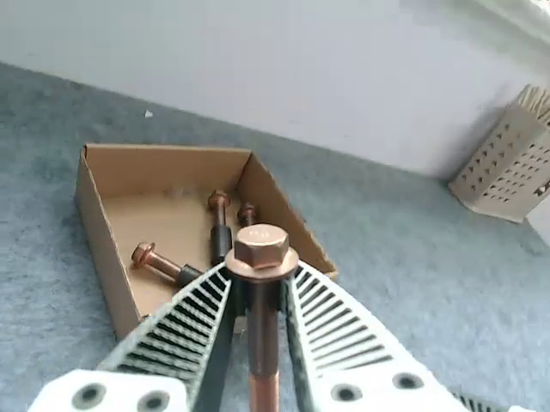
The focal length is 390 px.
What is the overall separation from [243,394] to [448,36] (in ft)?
1.539

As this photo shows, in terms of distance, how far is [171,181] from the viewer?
347mm

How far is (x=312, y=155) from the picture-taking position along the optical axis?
0.534 metres

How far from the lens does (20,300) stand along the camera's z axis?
0.237 metres

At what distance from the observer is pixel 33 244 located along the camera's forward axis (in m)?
0.268

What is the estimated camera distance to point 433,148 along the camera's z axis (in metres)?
0.613

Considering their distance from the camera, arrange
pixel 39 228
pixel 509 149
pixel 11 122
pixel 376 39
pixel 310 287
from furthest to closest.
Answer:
pixel 509 149
pixel 376 39
pixel 11 122
pixel 39 228
pixel 310 287

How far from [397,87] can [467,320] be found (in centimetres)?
30.3

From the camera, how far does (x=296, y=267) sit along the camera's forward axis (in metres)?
0.121

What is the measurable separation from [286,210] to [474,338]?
23.4 cm

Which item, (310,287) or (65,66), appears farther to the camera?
(65,66)

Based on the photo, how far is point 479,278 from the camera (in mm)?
476

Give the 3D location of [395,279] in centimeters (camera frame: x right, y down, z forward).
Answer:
(12.7, 7.6, 40.6)

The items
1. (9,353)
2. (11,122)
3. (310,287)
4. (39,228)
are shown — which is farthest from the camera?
(11,122)

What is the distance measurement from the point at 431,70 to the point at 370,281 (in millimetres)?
305

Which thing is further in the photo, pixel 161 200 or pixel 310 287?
pixel 161 200

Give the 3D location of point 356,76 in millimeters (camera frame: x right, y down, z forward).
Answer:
(105, -166, 497)

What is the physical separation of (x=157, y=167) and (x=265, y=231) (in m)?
0.229

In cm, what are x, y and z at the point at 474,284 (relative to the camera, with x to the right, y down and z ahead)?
(23.8, 9.3, 46.3)

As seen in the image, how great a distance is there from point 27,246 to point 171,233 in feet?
0.333

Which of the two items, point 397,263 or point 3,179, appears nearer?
point 3,179

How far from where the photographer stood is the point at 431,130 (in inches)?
23.00

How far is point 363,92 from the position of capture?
51.5 cm
